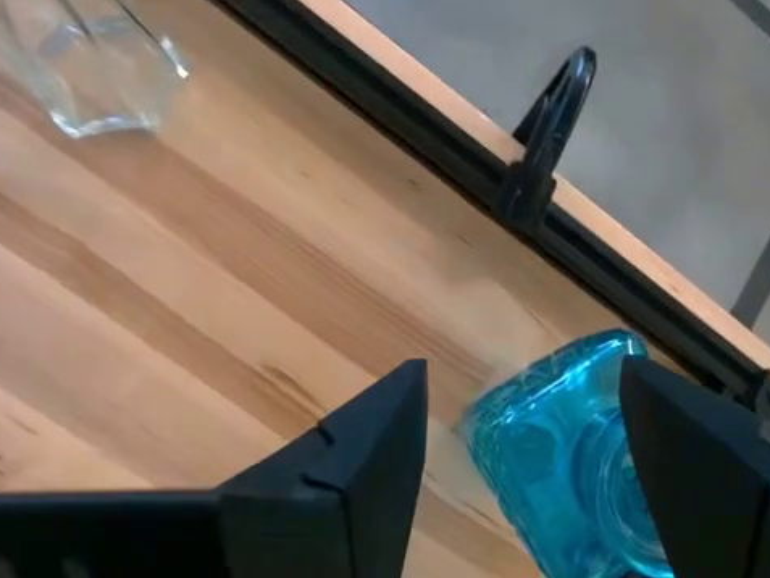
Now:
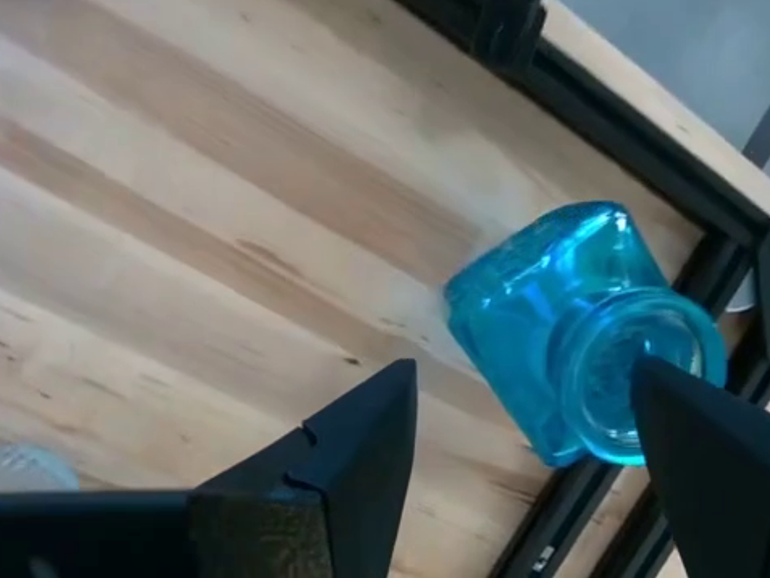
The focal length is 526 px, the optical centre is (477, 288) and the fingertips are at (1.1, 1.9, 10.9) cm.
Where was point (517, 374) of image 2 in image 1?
[543, 487]
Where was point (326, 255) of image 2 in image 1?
[343, 385]
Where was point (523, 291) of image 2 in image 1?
[548, 408]
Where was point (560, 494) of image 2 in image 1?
out of view
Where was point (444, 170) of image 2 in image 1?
[462, 312]
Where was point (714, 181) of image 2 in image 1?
[708, 334]
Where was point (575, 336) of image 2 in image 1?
[599, 445]
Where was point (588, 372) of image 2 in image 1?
[617, 476]
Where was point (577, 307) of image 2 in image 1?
[595, 422]
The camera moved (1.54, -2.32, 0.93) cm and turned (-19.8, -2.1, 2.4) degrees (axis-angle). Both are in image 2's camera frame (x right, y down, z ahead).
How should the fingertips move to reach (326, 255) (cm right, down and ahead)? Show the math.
In image 1: (343, 385)
Lens distortion: small
Without the rotation = (343, 385) rotated by (19.8, 2.1, -2.4) degrees = (364, 206)
Parallax in y = 206 - 255 = -49 px
Pixels from centre = 206 - 288 = -82 px
Depth = (focal length * move down - pixels from centre * move ahead) / parallax = (526 * (-2.32) - (-82) * 0.93) / (-49) = (-1220.32 - (-76.26)) / (-49) = -1144.06 / (-49) = 23.3 cm
Right of the camera = (x - centre x) * depth / focal length = (326 - 477) * 23.3 / 526 = -6.7 cm
Down from the camera = (y - centre y) * depth / focal length = (255 - 288) * 23.3 / 526 = -1.5 cm
From the fingertips = (right, down, depth) - fingertips = (-6.7, -1.5, 23.3) - (1.1, 1.9, 10.9) = (-7.8, -3.4, 12.4) cm
Between the fingers? no
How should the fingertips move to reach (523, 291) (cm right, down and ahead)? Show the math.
In image 1: (548, 408)
Lens distortion: small
Without the rotation = (548, 408) rotated by (19.8, 2.1, -2.4) degrees = (568, 221)
Parallax in y = 221 - 291 = -70 px
Pixels from centre = 221 - 288 = -67 px
Depth = (focal length * move down - pixels from centre * move ahead) / parallax = (526 * (-2.32) - (-67) * 0.93) / (-70) = (-1220.32 - (-62.31)) / (-70) = -1158.01 / (-70) = 16.5 cm
Right of the camera = (x - centre x) * depth / focal length = (523 - 477) * 16.5 / 526 = 1.4 cm
Down from the camera = (y - centre y) * depth / focal length = (291 - 288) * 16.5 / 526 = 0.1 cm
From the fingertips = (right, down, depth) - fingertips = (1.4, 0.1, 16.5) - (1.1, 1.9, 10.9) = (0.3, -1.8, 5.6) cm
Between the fingers? no
